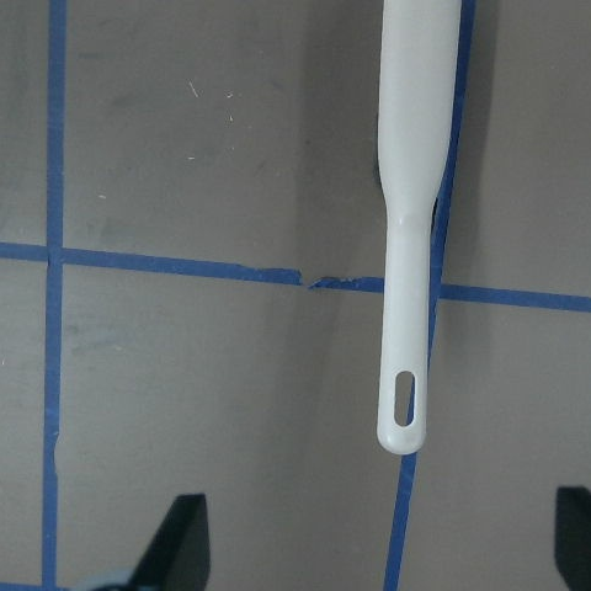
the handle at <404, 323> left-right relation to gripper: right
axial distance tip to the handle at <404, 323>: 13.5 centimeters
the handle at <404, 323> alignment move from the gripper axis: right by 2.2 centimeters, up by 3.1 centimeters
